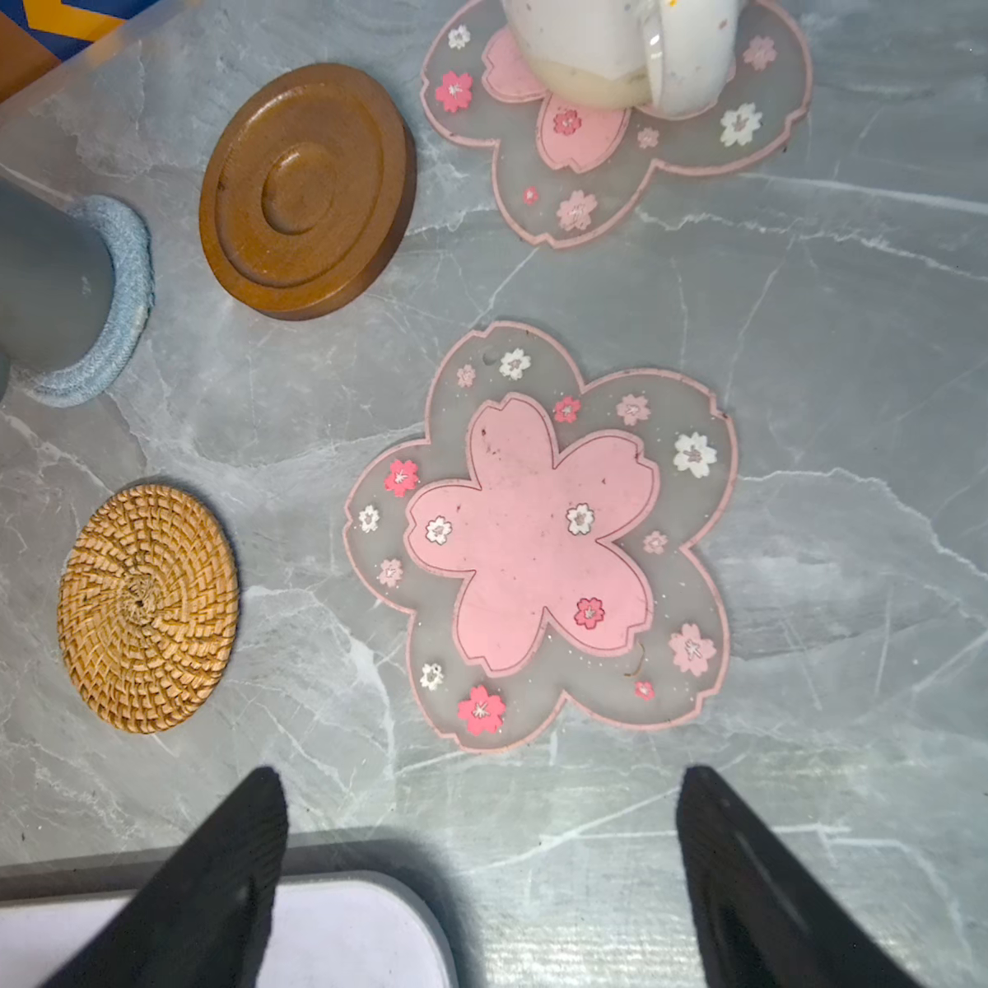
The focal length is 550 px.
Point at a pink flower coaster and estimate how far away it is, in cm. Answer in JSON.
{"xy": [607, 170], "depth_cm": 21.6}
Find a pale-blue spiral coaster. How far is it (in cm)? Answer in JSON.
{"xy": [128, 282], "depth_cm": 28.3}
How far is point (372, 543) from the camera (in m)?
0.233
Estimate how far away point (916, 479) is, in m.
0.177
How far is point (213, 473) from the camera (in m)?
0.264
